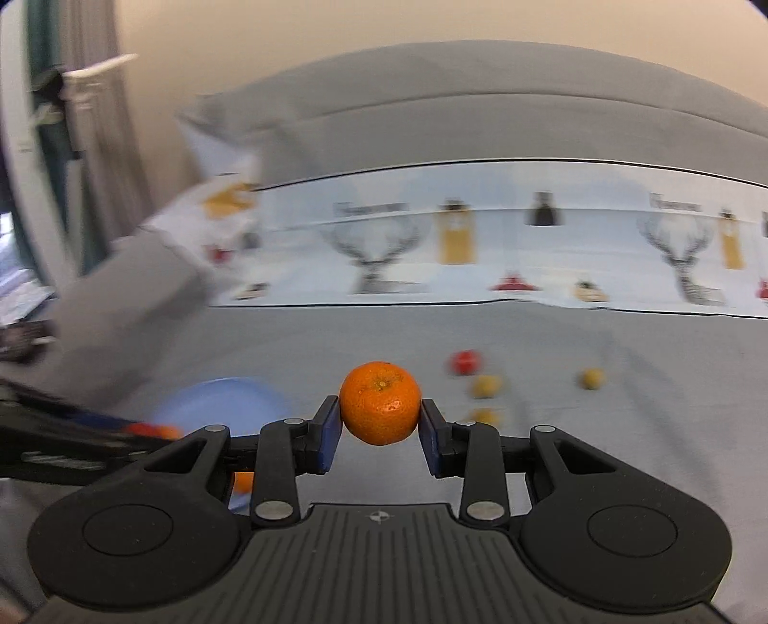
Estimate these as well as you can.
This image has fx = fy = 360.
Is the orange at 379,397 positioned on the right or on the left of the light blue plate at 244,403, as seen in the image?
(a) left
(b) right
(b) right

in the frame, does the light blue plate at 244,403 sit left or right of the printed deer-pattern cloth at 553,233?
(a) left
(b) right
(a) left

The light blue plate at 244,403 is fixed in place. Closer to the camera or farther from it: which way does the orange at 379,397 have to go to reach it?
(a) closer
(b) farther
(b) farther

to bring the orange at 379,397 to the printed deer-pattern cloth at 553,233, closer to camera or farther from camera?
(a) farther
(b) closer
(a) farther

